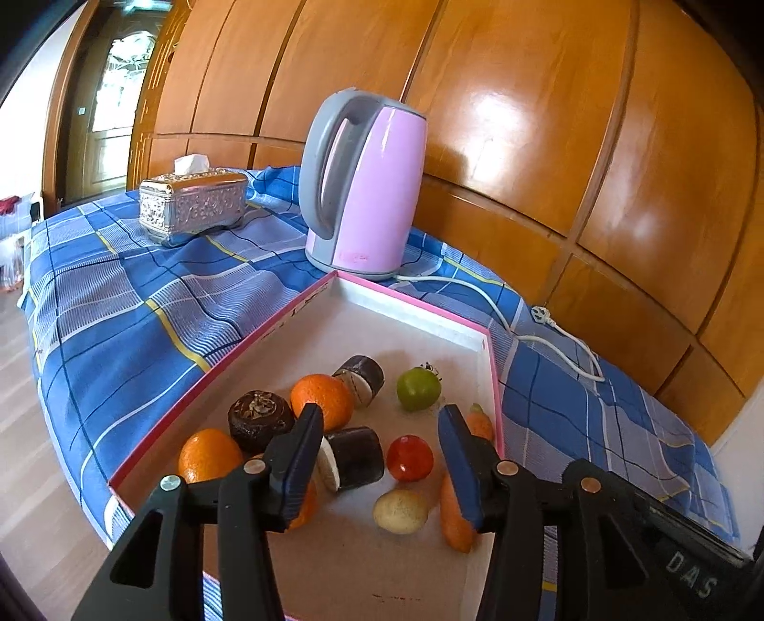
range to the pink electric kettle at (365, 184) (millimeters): 316
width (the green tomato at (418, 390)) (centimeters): 3
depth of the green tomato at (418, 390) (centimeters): 21
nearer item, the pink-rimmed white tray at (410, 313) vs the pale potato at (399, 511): pale potato
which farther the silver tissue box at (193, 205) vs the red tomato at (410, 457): silver tissue box
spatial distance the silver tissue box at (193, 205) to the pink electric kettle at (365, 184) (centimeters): 26
